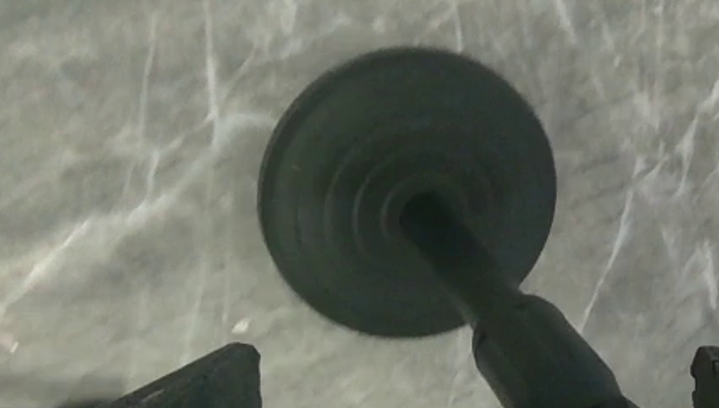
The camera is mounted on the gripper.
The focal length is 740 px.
* **distance from camera to the spot at pixel (12, 44):** 27.6 centimetres
* **line length the spot at pixel (310, 256) to the spot at pixel (136, 153):** 7.1 centimetres
* **camera range to the spot at pixel (76, 226):** 27.9 centimetres
* **depth reading for the spot at pixel (310, 256):** 27.8 centimetres
